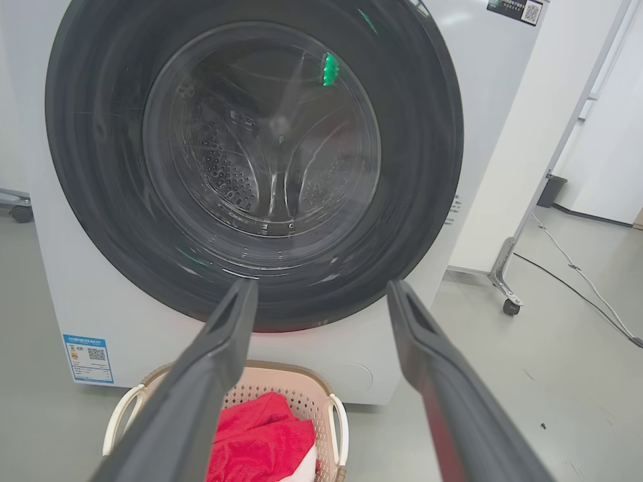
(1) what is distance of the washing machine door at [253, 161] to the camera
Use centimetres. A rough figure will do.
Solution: Around 43 centimetres
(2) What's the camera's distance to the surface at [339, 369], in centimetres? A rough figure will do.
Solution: Around 57 centimetres
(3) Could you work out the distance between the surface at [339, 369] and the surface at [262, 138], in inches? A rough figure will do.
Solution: Around 16 inches
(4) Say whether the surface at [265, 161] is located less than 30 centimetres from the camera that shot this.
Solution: No
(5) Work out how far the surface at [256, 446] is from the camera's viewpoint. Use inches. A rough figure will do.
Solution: Around 16 inches
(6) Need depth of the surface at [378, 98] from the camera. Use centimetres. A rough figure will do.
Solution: Around 36 centimetres
